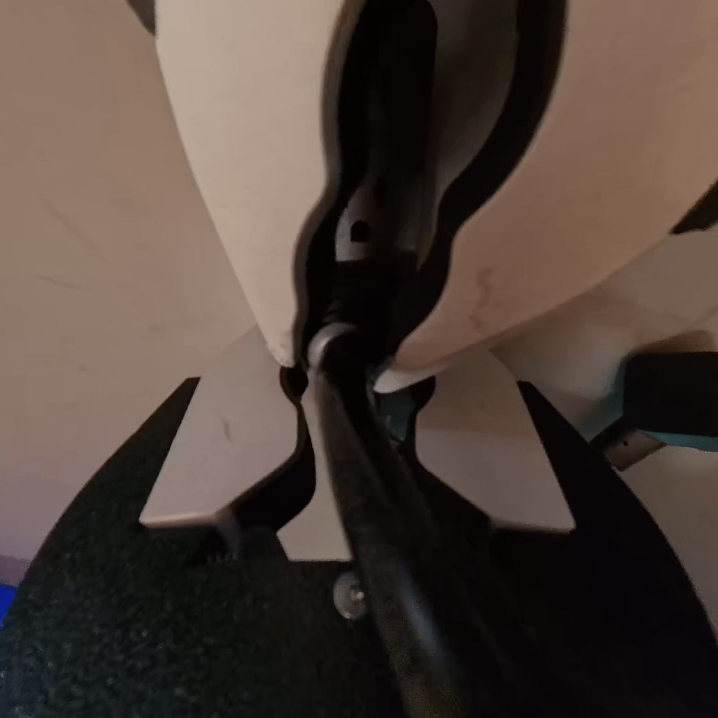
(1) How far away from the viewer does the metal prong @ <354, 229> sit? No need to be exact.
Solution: 12 centimetres, roughly.
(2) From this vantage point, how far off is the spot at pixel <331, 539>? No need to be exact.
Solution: The spot at pixel <331, 539> sits about 20 centimetres away.
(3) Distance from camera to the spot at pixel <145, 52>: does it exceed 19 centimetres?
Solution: no
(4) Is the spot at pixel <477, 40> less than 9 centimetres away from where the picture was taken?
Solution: no
